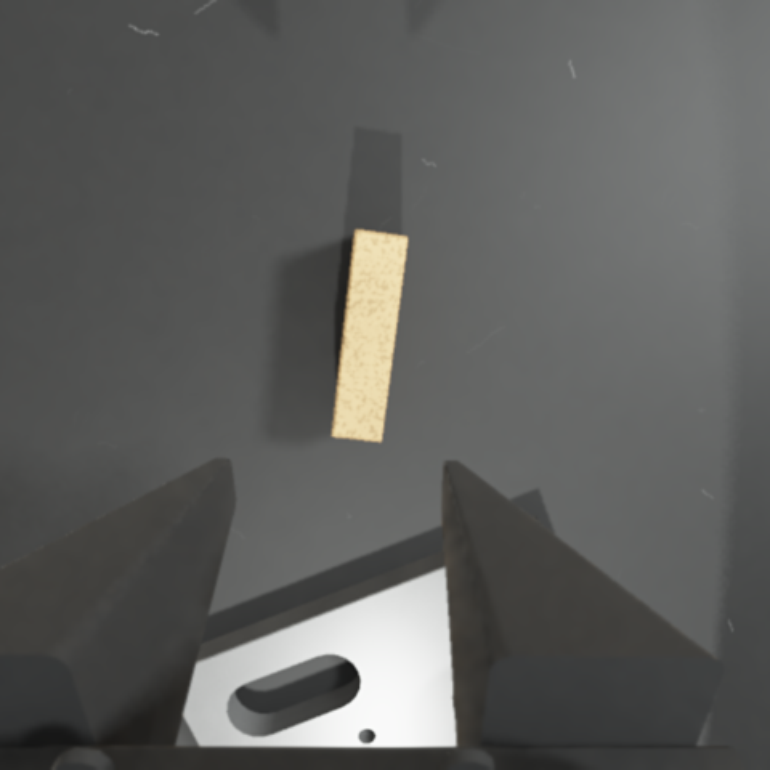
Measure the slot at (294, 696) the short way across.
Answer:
25 millimeters
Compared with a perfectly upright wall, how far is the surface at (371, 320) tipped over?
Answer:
90 deg
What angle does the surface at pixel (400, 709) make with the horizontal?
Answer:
0 deg
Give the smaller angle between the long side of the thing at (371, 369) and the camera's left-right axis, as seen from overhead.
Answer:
83 deg
